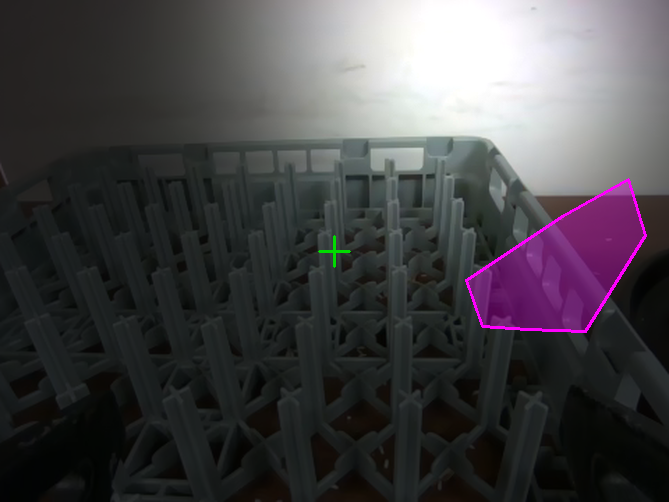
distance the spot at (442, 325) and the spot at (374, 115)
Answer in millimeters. roughly 321 millimeters
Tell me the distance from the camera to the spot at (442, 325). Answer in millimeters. roughly 356 millimeters
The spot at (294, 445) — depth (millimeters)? roughly 211 millimeters
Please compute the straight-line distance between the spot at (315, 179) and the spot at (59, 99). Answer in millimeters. roughly 368 millimeters
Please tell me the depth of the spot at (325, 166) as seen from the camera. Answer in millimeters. roughly 534 millimeters
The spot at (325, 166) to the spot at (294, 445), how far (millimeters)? roughly 374 millimeters
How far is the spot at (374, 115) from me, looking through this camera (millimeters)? roughly 575 millimeters
